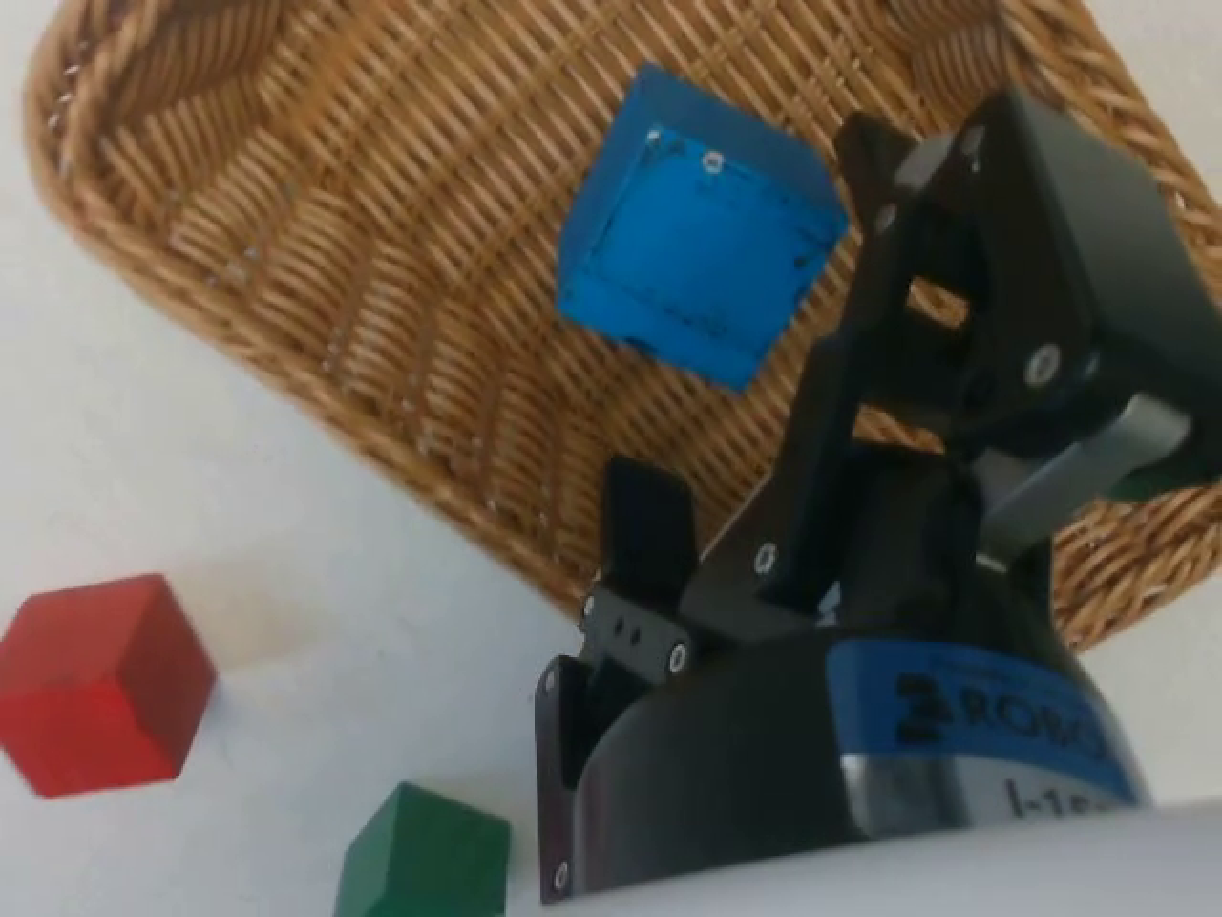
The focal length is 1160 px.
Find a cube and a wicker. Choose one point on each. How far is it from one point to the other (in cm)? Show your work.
Cube: at (697, 226), depth ≈ 25.1 cm
Wicker: at (346, 251), depth ≈ 29.7 cm
Difference in the image plane ≈ 8.6 cm
Depth difference = 29.7 - 25.1 = 4.6 cm
Total distance = √(difference in the image plane² + depth difference²) = √(8.6² + 4.6²) = 9.8 cm
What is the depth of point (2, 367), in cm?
34.4
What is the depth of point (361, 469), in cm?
36.9
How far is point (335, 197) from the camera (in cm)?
29.9
